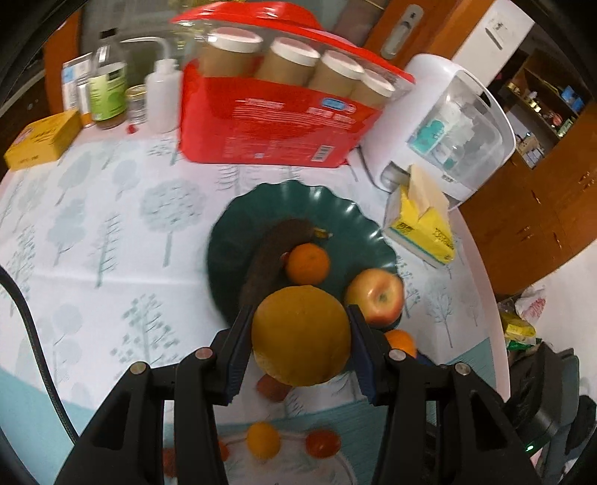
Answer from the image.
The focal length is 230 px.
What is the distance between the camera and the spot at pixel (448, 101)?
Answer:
12.2 inches
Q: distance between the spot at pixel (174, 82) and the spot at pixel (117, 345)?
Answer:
14.1 inches
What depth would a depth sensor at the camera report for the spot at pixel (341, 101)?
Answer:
9.6 inches
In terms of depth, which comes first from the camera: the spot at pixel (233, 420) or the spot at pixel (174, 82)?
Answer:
the spot at pixel (233, 420)
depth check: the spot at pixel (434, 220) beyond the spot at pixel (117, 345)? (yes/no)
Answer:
yes
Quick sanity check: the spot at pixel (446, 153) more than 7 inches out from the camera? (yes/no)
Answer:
yes
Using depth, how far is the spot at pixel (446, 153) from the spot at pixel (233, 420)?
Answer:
20.0 inches
